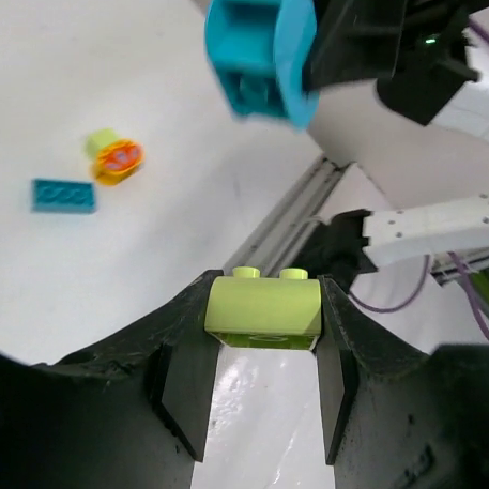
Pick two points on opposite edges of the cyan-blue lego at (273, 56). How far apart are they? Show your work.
Actual span ≈ 4.1 cm
Endpoints: (209, 58), (308, 55)
Span in pixels = √((308 − 209)² + (58 − 55)²) = 99 px
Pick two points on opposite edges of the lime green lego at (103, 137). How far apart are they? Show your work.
Actual span ≈ 4.2 cm
Endpoints: (86, 151), (113, 130)
Span in pixels = √((113 − 86)² + (151 − 130)²) = 34 px
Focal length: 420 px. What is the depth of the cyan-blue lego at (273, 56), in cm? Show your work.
Depth = focal length × actual span / span in pixels = 420 × 4.1 / 99 = 17.4 cm
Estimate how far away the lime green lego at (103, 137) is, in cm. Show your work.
Depth = focal length × actual span / span in pixels = 420 × 4.2 / 34 = 51.9 cm
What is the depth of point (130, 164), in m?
0.525
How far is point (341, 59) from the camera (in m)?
0.197
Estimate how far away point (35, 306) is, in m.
0.433
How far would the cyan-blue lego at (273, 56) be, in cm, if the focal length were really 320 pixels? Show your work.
Depth = focal length × actual span / span in pixels = 320 × 4.1 / 99 = 13.3 cm
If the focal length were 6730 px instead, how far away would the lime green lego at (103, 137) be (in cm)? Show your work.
Depth = focal length × actual span / span in pixels = 6730 × 4.2 / 34 = 831.4 cm
